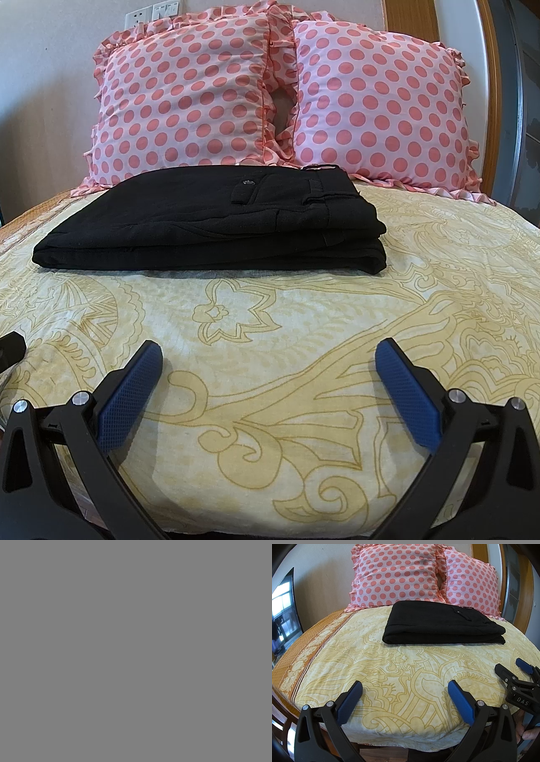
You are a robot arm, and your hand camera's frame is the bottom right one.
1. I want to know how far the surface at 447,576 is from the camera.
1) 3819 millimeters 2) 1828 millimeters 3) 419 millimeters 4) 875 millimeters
3)
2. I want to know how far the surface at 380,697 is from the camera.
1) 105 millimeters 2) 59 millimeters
1)
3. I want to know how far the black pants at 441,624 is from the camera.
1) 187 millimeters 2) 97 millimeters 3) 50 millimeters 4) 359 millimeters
1)
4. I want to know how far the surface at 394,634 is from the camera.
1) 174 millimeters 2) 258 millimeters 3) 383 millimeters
1)
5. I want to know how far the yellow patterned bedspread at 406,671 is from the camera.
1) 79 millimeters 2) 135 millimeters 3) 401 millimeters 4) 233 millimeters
2)
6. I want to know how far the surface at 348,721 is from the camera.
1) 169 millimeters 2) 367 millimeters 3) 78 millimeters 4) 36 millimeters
3)
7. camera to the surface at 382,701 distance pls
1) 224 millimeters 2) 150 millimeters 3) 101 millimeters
3)
